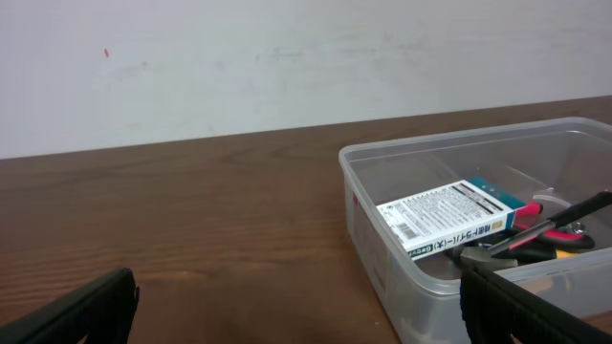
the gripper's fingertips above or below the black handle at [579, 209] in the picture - below
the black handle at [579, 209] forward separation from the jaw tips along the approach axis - 19 cm
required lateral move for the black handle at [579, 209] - right
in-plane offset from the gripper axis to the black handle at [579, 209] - 27 cm right, then 10 cm down
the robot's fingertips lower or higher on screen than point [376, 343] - higher
